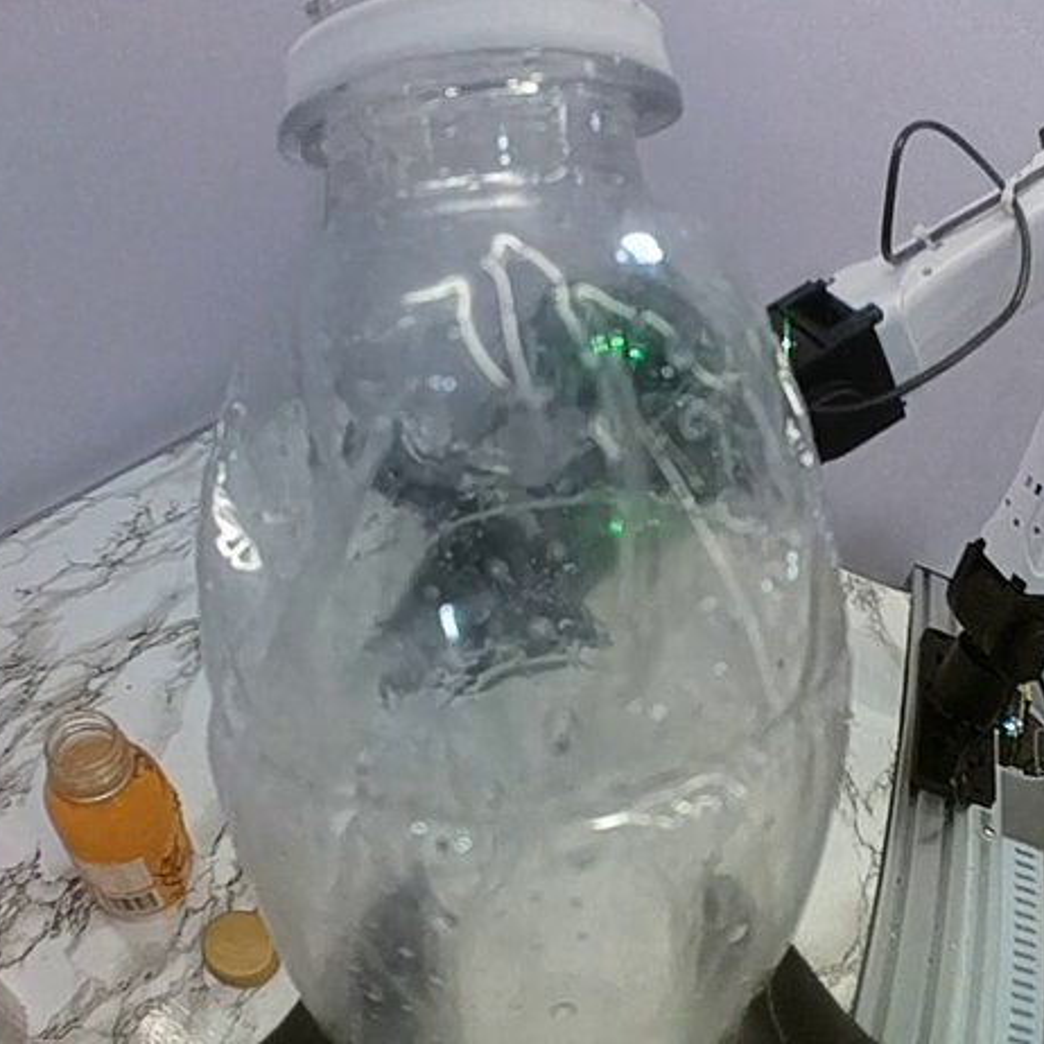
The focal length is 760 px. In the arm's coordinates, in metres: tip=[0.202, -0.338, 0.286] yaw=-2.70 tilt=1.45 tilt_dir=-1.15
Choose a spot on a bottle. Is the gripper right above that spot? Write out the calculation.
Bottle: pixel (116, 807)
Going straight down, the gripper lands: below the image
Offset right in the image ≈ -0.163 m
Offset up in the image ≈ 0.117 m
Image right, in the arm's axes = (cos(yaw), sin(yaw)) = (cos(-2.70), sin(-2.70)) = (-0.904, -0.427)
Image up, in the arm's axes = (-sin(yaw), cos(yaw)) = (0.427, -0.904)
Move = offset right × image right + offset up × image up = -0.163 × (-0.904, -0.427) + 0.117 × (0.427, -0.904) = (0.197, -0.036) m
Target = tip + move = (0.202, -0.338) + (0.197, -0.036) = (0.399, -0.374) m
Distance to move = √(0.197² + (-0.036)²) = 0.200 m
Lined up (within 0.02 m)? 0.200 ≥ 0.02, so no
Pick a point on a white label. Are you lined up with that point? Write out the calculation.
White label: pixel (125, 886)
Going straight down, the gripper lands: below the image
Offset right in the image ≈ -0.166 m
Offset up in the image ≈ 0.104 m
Image right, in the arm's axes = (cos(yaw), sin(yaw)) = (cos(-2.70), sin(-2.70)) = (-0.904, -0.427)
Image up, in the arm's axes = (-sin(yaw), cos(yaw)) = (0.427, -0.904)
Move = offset right × image right + offset up × image up = -0.166 × (-0.904, -0.427) + 0.104 × (0.427, -0.904) = (0.194, -0.023) m
Target = tip + move = (0.202, -0.338) + (0.194, -0.023) = (0.396, -0.361) m
Distance to move = √(0.194² + (-0.023)²) = 0.195 m
Lined up (within 0.02 m)? 0.195 ≥ 0.02, so no
